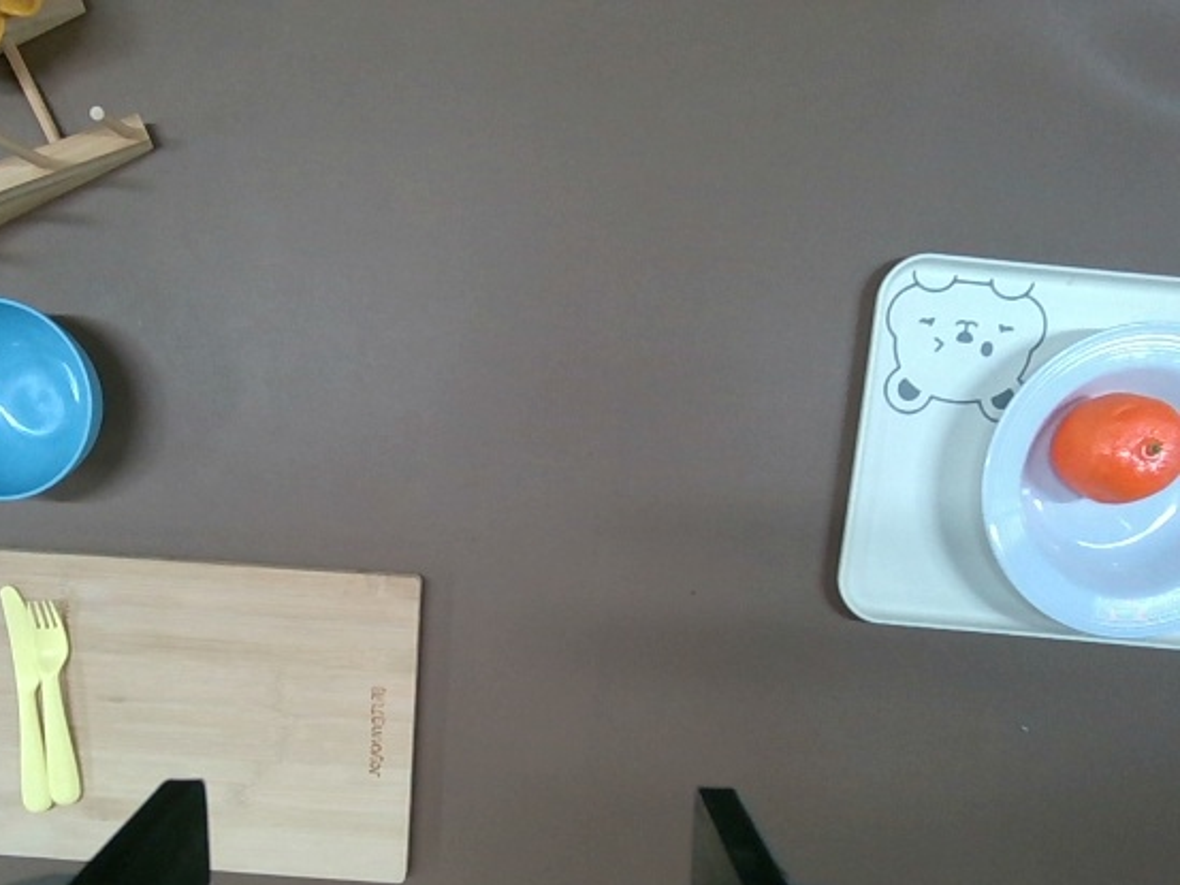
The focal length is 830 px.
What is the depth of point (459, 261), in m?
0.59
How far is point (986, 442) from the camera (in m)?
0.60
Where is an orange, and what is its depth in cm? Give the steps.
Location: (1114, 446)
Opposite edges: (1113, 393), (1113, 504)
Size in the image = 504 − 393 = 111 px
True size ≈ 7.6 cm
Distance = focal length × true size ÷ size in the image = 830 × 7.6 ÷ 111 = 56.8 cm
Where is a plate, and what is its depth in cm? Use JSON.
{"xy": [1014, 476], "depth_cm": 59.5}
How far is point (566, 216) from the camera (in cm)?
58.3
